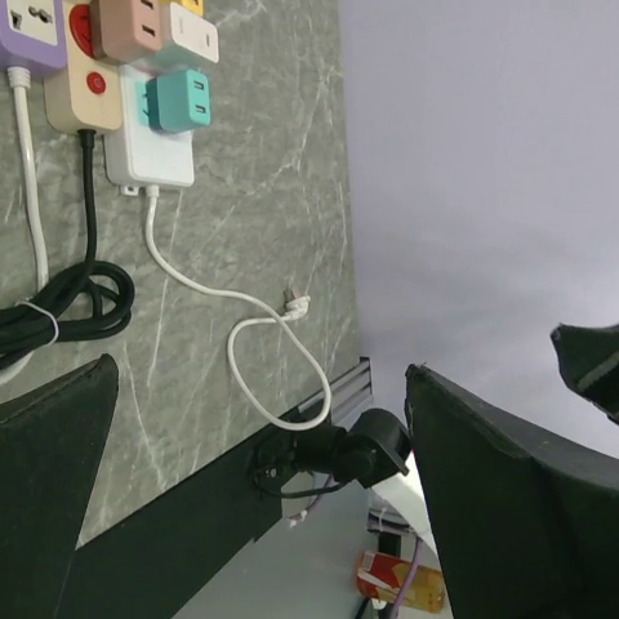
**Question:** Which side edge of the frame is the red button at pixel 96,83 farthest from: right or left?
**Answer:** Right

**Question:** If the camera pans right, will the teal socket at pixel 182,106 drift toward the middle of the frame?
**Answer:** No

